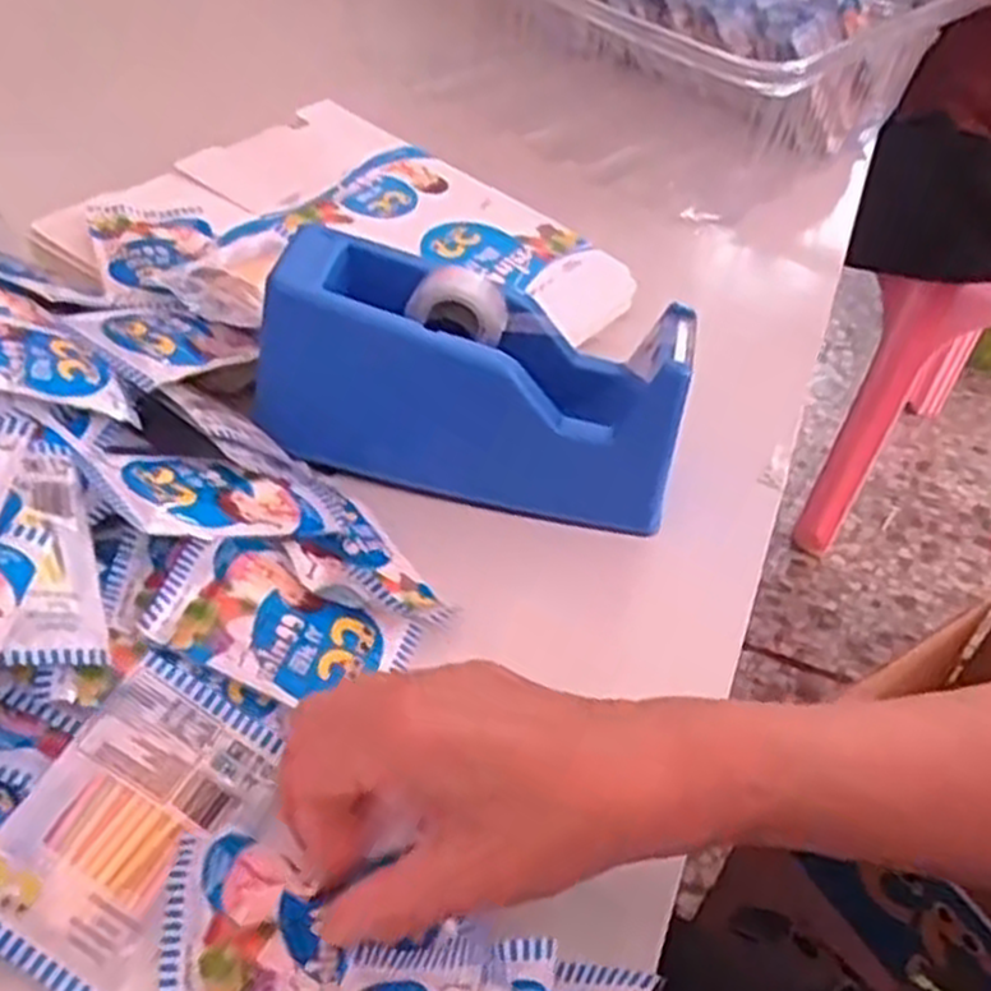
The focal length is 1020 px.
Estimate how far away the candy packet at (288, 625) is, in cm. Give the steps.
Edges: (179, 553), (403, 667)
Real span ≈ 10.2 cm
Span in pixels = √((403 - 179)² + (667 - 553)²) = 251 px
Depth = focal length × real span / span in pixels = 1020 × 10.2 / 251 = 41.5 cm
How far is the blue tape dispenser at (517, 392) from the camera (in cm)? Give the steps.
Edges: (259, 335), (680, 427)
Real span ≈ 20.8 cm
Span in pixels = √((680 - 259)² + (427 - 335)²) = 431 px
Depth = focal length × real span / span in pixels = 1020 × 20.8 / 431 = 49.2 cm
